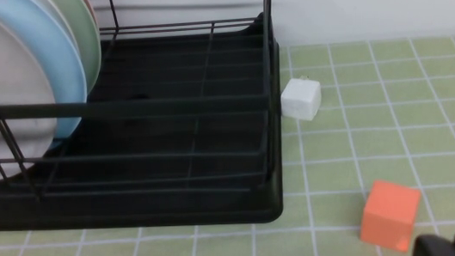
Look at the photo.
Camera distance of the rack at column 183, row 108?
Roughly 0.376 m.

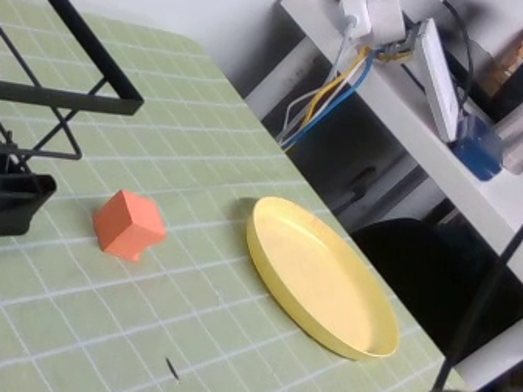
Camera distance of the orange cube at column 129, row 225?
Roughly 0.702 m.

